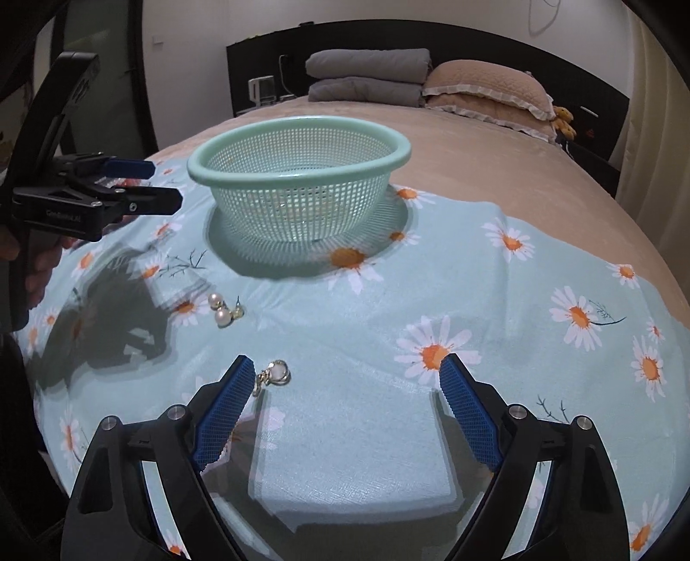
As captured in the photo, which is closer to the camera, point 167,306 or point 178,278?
point 167,306

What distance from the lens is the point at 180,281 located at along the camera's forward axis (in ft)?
0.624

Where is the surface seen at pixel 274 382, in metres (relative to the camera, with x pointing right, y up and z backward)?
(-0.038, -0.051, -0.133)

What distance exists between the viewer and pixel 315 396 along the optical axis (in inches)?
5.09

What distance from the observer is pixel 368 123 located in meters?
0.263

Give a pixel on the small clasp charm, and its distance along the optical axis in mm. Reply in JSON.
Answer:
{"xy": [276, 373], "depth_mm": 137}

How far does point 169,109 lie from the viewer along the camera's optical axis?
127.0 cm

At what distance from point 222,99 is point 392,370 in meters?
2.483

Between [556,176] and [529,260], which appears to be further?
[556,176]

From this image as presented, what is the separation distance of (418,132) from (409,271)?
0.506 m

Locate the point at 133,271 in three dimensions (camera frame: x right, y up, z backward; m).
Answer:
(-0.204, 0.015, -0.198)

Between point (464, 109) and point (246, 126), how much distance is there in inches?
47.10

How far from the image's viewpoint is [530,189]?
1.074 ft

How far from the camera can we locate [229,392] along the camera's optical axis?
8.4 centimetres

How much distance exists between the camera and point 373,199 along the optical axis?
0.213m

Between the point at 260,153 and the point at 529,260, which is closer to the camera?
the point at 529,260

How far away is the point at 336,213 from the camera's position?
0.642 ft

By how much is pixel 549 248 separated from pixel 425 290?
0.520 feet
